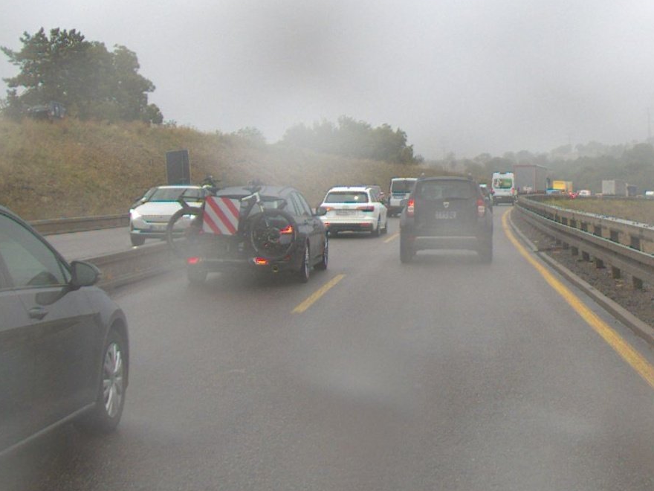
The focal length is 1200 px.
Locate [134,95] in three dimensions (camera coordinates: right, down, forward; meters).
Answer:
(-2.60, -1.94, 16.63)

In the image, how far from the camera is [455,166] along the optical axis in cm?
2222

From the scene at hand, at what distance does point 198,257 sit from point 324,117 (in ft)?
8.36

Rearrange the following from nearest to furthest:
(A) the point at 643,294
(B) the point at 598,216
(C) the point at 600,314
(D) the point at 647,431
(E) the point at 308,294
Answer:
(D) the point at 647,431, (C) the point at 600,314, (A) the point at 643,294, (E) the point at 308,294, (B) the point at 598,216

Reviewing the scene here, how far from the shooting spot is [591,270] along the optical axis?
62.8 feet

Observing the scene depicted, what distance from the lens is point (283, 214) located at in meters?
16.9

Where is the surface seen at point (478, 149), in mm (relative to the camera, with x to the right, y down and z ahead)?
(2818, -1687, 22134)

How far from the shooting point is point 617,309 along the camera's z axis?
44.7 feet

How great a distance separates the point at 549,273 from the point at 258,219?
534 cm

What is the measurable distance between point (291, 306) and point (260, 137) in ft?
7.46

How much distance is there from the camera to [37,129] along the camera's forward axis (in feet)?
233

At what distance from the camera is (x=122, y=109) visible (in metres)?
16.6

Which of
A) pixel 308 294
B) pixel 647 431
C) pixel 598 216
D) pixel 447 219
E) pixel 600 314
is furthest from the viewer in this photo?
pixel 447 219

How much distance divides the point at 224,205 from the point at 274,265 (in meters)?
1.12

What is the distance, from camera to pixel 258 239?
664 inches

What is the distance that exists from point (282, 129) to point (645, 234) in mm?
5268

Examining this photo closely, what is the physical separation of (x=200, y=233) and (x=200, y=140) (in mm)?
1225

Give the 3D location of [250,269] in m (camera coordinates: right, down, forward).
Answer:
(-1.08, 0.33, 17.26)

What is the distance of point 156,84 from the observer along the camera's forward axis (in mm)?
16627

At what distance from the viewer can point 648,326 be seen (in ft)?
38.3

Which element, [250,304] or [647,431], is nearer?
[647,431]

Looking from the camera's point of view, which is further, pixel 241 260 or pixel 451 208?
pixel 451 208

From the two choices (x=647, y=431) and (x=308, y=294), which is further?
(x=308, y=294)
